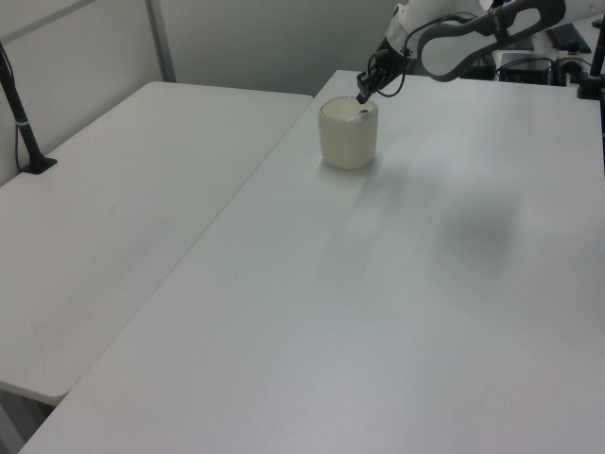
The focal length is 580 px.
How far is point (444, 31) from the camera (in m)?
1.00
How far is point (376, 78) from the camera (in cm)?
123.2
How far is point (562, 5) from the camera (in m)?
0.90
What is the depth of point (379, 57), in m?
1.20
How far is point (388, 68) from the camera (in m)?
1.20
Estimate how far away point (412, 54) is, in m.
1.15
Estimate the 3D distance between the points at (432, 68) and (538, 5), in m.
0.20
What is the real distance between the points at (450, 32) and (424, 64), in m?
0.07
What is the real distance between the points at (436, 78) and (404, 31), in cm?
13.6
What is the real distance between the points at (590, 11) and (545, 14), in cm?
7.1
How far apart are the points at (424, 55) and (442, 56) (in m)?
0.04
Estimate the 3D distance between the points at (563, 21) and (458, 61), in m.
0.17
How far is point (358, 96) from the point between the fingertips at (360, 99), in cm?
2.1
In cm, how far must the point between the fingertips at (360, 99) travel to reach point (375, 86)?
7.6
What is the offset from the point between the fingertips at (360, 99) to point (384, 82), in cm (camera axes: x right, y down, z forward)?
4.6, -2.4, -5.9
